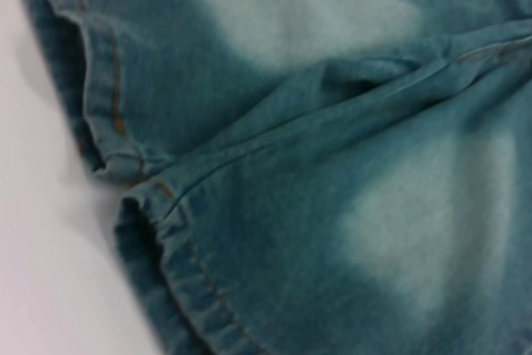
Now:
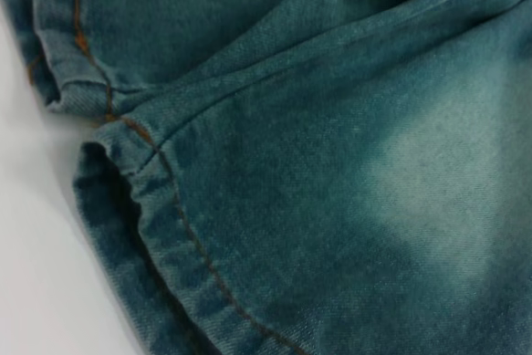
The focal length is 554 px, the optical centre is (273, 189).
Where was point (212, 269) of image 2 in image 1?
[217, 296]
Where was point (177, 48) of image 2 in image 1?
[190, 128]
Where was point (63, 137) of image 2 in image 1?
[105, 195]
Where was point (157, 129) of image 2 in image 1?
[176, 187]
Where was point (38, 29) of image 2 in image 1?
[87, 116]
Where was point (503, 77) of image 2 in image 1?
[453, 148]
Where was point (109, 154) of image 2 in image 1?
[141, 207]
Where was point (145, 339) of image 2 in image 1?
[167, 350]
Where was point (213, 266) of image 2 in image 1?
[218, 293]
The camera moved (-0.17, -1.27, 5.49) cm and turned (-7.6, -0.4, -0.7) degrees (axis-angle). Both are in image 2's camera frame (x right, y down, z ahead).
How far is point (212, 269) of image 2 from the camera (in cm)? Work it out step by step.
In image 1: (217, 296)
Lens distortion: small
With the camera's turn undone = (217, 296) rotated by (7.6, 0.4, 0.7) degrees = (221, 221)
Parallax in y = 221 - 269 = -48 px
Pixels from centre = 221 - 189 = 32 px
Depth = (focal length * move down - pixels from centre * move ahead) / parallax = (554 * (-1.27) - 32 * 5.49) / (-48) = (-703.58 - 175.68) / (-48) = -879.26 / (-48) = 18.3 cm
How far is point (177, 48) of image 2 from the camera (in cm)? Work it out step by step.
In image 1: (190, 128)
Lens distortion: small
With the camera's turn undone = (190, 128) rotated by (7.6, 0.4, 0.7) degrees = (193, 51)
Parallax in x = 193 - 177 = 16 px
Pixels from centre = 193 - 273 = -80 px
Depth = (focal length * move right - pixels from centre * move ahead) / parallax = (554 * (-0.17) - (-80) * 5.49) / 16 = (-94.18 - (-439.2)) / 16 = 345.02 / 16 = 21.6 cm
